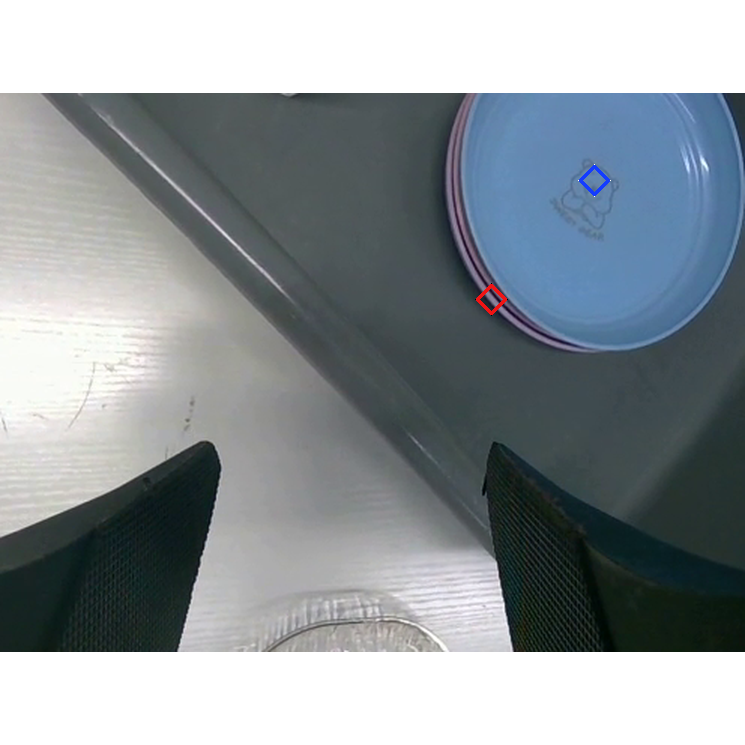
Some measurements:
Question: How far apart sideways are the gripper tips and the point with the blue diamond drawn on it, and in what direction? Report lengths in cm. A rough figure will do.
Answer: 14 cm right

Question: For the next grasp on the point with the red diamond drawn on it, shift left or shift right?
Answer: right

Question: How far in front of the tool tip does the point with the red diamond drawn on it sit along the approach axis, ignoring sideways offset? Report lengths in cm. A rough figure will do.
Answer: 18 cm

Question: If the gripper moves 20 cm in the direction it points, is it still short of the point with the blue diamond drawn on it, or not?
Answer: yes

